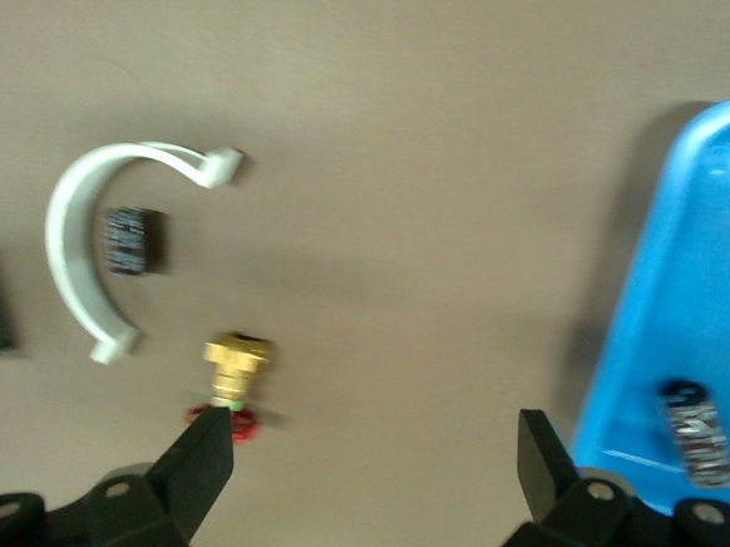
Laterally, the dark electrolytic capacitor at <698, 433> lies away from the gripper tips by 7 inches to the right.
The left/right gap between the gripper fingers and the white curved clip at <68, 226> measures 9 inches to the left.
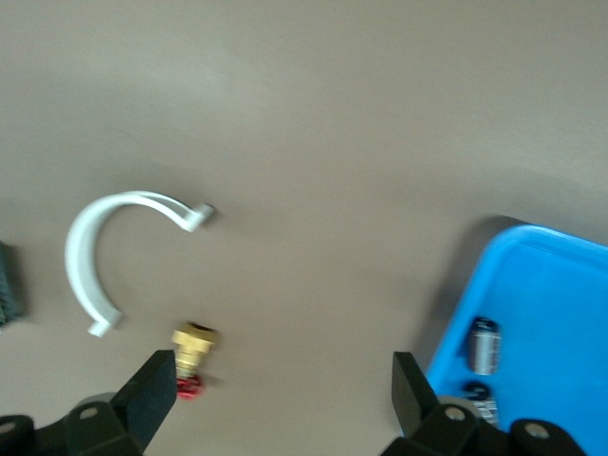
Laterally, the white curved clip at <83, 233> lies away from the gripper tips by 9 inches to the left.
The left/right gap between the gripper fingers and the dark electrolytic capacitor at <484, 336> measures 7 inches to the right.
